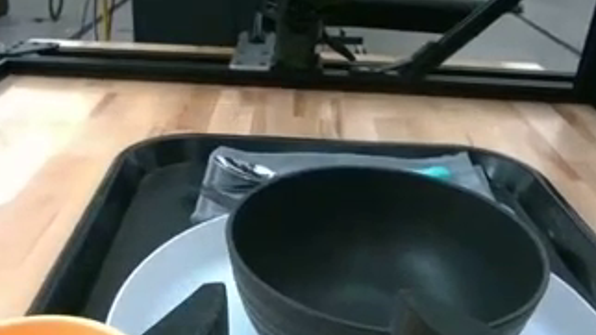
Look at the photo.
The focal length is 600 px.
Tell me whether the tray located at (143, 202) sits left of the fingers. Yes.
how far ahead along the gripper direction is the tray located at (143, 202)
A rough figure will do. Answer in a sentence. The tray located at (143, 202) lies ahead of the gripper tips, along the gripper axis, by 0.34 m.
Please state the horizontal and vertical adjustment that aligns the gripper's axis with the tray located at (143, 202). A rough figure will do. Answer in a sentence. Aligning the claw with the tray located at (143, 202) in the end effector's frame takes 0.10 m to the left and 0.10 m down.
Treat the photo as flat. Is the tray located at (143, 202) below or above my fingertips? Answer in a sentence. The tray located at (143, 202) appears above the fingertips in the photo.
